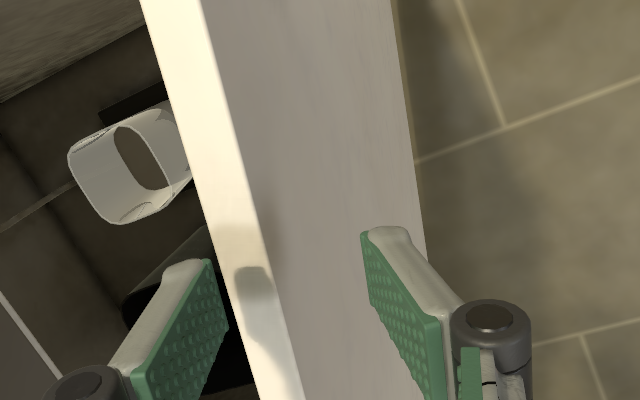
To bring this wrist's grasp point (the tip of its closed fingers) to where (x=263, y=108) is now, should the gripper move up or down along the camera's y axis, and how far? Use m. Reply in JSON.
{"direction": "up", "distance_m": 0.060}

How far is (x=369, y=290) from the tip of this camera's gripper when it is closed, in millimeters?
23

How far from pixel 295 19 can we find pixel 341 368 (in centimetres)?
16.5

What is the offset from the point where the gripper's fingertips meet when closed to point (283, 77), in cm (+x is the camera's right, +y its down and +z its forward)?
(-0.7, -7.7, 6.9)

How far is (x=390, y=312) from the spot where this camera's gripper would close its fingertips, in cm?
3.0

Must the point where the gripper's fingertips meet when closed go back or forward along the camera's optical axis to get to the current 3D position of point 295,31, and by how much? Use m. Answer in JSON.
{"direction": "forward", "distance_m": 0.096}

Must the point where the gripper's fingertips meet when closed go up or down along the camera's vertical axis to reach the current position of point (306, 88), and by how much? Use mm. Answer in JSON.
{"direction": "up", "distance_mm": 79}

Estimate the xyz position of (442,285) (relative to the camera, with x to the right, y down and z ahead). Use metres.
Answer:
(0.028, 0.020, 0.128)

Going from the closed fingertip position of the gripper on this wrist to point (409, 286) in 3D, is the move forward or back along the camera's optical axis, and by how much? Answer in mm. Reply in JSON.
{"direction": "back", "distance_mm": 28}

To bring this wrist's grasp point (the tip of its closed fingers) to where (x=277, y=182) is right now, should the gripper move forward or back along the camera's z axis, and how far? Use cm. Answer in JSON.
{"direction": "forward", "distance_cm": 4.6}

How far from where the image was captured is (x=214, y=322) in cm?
15.8

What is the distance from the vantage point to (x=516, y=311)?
0.368ft

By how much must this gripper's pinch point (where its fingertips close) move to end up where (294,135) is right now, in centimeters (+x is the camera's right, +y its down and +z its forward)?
(-0.3, -5.4, 7.5)

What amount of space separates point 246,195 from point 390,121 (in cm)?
46.3

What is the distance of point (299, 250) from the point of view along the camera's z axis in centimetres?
21.9

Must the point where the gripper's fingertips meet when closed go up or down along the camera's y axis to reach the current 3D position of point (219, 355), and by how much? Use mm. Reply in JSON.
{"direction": "down", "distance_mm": 230}

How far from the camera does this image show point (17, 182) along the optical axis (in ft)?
3.29

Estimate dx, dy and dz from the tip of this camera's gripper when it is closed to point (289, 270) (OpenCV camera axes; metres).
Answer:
(-0.004, -0.001, 0.048)

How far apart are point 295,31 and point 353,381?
0.18m

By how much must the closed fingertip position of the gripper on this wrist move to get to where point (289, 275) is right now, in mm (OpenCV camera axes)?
(-4, 0, 47)
